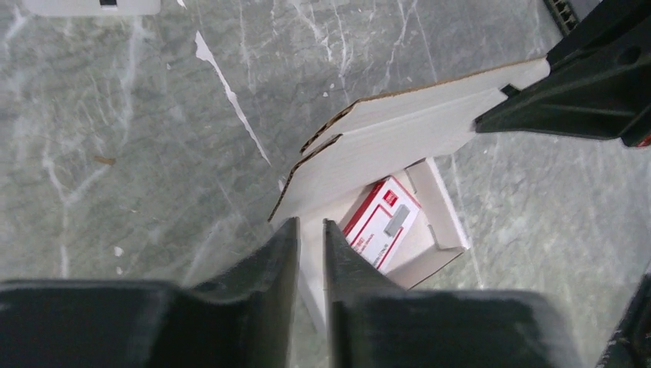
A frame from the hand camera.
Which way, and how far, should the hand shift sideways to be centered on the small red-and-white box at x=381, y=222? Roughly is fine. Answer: right: 5 cm
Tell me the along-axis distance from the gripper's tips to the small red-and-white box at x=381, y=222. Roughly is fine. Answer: 5 cm
